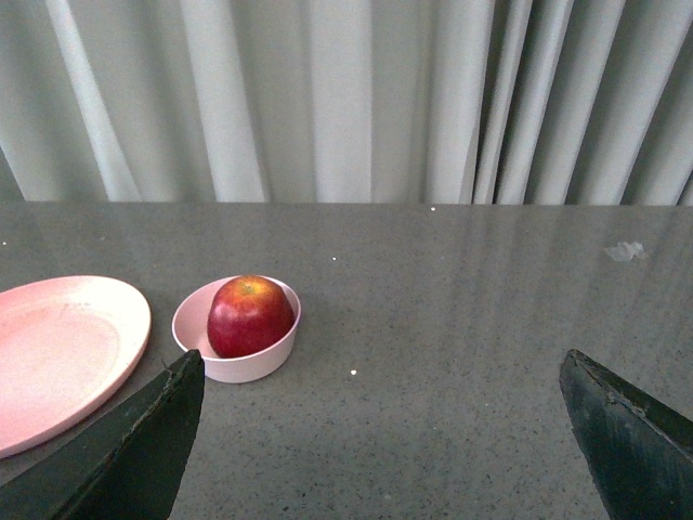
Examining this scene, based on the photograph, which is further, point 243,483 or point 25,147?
point 25,147

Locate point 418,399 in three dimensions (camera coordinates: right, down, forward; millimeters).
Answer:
(63, 119, 381)

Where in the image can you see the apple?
(249, 316)

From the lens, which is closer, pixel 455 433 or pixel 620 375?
pixel 455 433

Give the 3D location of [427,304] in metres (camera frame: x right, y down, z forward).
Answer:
(0.092, 0.045, 0.494)

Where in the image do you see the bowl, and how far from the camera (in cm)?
[240, 364], 36.7 cm

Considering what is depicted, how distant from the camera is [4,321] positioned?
1.507ft

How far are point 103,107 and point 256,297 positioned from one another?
458 millimetres

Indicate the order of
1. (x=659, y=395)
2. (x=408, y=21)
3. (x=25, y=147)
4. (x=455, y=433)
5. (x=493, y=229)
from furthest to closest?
1. (x=25, y=147)
2. (x=493, y=229)
3. (x=408, y=21)
4. (x=659, y=395)
5. (x=455, y=433)

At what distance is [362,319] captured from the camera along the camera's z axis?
47.4cm

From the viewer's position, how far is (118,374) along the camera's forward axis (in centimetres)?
38.5

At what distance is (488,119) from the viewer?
2.063ft

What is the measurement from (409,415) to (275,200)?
0.496 metres

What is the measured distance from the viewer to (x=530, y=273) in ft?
1.793

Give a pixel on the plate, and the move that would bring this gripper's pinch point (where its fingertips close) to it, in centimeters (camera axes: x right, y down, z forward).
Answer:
(59,352), offset (-29.5, 6.5, 32.6)

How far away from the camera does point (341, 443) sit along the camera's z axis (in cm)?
34.5

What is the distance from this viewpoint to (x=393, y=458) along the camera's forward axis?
0.334 meters

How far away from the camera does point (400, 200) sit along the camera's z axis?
2.413 feet

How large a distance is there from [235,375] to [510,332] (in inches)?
11.12

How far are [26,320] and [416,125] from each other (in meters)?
0.570
